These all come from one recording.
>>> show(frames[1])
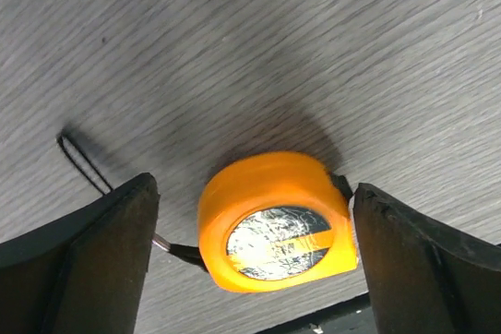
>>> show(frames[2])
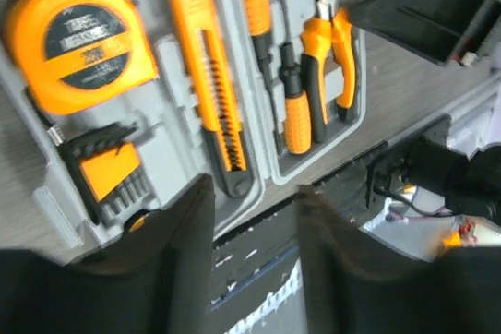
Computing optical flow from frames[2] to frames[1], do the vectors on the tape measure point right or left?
right

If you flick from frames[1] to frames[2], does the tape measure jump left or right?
left

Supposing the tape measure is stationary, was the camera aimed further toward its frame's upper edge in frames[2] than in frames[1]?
no

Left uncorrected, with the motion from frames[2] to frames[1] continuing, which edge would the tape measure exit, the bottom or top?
bottom

